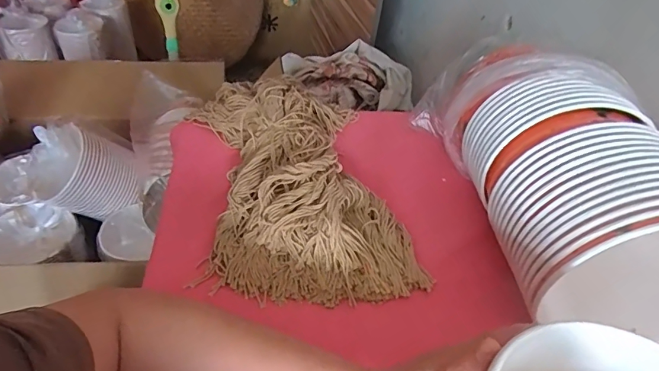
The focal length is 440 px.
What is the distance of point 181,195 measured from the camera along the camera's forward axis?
1.610 ft

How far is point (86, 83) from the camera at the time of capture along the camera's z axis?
1.089 meters

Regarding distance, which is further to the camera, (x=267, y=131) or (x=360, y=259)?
(x=267, y=131)

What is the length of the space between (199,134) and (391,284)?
332 mm

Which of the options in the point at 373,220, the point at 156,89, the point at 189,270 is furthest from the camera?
the point at 156,89

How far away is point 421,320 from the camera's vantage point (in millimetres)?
416

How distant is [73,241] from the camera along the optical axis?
817 mm

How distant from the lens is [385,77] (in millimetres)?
1121

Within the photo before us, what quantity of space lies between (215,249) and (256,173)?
0.318 feet

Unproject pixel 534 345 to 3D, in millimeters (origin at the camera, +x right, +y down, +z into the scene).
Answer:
(119, 94, 264)

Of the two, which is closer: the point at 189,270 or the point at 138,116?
the point at 189,270

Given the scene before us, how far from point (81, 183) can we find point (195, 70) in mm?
539

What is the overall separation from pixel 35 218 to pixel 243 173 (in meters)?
0.616

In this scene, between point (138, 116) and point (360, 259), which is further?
point (138, 116)

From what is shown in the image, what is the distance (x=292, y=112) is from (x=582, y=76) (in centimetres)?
31.0

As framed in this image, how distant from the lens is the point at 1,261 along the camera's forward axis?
77.0cm

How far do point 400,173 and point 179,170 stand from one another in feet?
0.939

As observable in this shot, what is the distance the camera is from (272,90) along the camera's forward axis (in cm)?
57.3

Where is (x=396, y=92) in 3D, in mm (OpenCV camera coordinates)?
(165, -231, 1115)

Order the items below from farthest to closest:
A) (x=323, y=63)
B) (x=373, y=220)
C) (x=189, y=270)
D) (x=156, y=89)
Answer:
(x=323, y=63)
(x=156, y=89)
(x=373, y=220)
(x=189, y=270)

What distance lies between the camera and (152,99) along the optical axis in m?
1.104

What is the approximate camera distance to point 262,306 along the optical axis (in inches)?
15.90

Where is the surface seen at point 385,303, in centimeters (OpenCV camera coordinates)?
(5.3, 11.3, 42.0)
